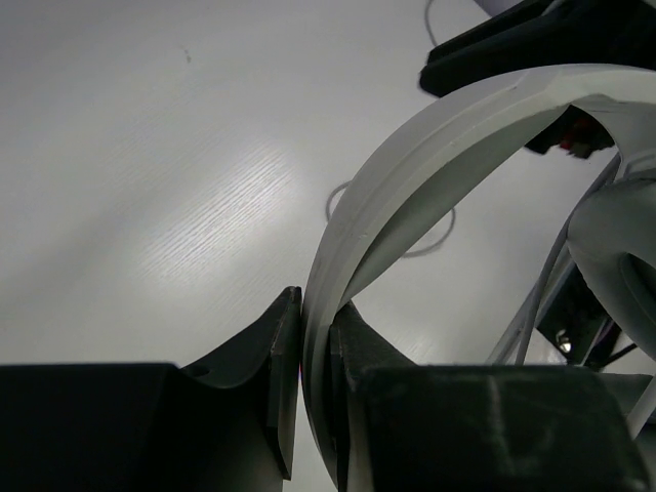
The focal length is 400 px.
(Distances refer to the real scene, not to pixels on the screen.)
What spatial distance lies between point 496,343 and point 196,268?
0.36 metres

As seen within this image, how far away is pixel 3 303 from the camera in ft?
1.15

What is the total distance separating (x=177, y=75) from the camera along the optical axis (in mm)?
462

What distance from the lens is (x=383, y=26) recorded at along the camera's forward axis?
0.58 meters

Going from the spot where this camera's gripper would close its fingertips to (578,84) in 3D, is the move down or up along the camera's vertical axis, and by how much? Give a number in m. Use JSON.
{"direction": "up", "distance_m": 0.057}

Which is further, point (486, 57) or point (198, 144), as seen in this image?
point (198, 144)

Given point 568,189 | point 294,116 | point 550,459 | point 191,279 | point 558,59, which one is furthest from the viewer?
point 568,189

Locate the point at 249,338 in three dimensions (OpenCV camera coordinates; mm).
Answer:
(-20, 21, 96)

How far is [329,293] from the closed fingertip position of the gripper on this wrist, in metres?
0.04

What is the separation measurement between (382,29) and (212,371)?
24.15 inches

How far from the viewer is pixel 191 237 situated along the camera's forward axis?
0.41 m

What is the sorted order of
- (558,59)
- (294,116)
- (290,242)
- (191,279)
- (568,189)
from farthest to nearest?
1. (568,189)
2. (294,116)
3. (290,242)
4. (191,279)
5. (558,59)

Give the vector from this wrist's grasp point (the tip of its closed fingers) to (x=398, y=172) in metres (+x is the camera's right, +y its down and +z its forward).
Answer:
(0.023, -0.036, -0.050)

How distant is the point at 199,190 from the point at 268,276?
0.12m

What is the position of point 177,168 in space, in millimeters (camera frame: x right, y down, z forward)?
(-165, -90, 431)

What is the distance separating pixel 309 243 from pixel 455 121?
357mm

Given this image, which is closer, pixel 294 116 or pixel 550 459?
pixel 550 459

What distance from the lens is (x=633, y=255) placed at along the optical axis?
0.15m

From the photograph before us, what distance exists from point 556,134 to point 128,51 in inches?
18.11

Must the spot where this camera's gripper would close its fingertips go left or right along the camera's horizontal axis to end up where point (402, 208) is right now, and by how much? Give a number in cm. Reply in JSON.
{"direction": "right", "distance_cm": 2.5}

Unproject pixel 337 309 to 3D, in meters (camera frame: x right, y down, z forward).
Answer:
(0.002, 0.016, 0.109)

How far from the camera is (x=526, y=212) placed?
1.822 feet

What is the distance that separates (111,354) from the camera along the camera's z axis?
36.4cm

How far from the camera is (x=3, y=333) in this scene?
1.132 feet

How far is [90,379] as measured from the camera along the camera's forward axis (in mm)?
33

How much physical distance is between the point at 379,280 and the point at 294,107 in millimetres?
237

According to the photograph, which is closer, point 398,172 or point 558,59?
point 398,172
